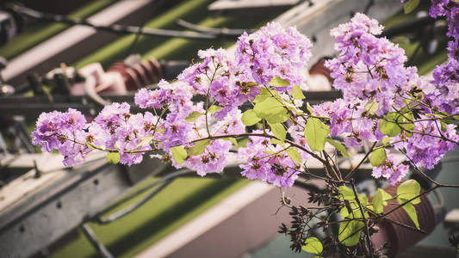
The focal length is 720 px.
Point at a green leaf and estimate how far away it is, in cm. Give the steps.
Position in the image: (316, 133)
Edges: (313, 117), (319, 150)
Size in the image = sqrt((319 - 313)**2 + (150 - 117)**2) = 34 px
True size ~ 5.6 cm
Distance from the camera = focal length * true size / size in the image = 720 * 5.6 / 34 = 118.6 cm
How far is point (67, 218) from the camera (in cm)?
164.1
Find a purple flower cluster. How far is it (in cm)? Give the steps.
Position in the image: (368, 64)
Edges: (344, 23), (391, 106)
Size in the image = sqrt((391 - 344)**2 + (106 - 23)**2) = 95 px
True size ~ 15.0 cm
Distance from the camera = focal length * true size / size in the image = 720 * 15.0 / 95 = 113.7 cm
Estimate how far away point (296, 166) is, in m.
1.237
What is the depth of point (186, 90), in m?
1.208
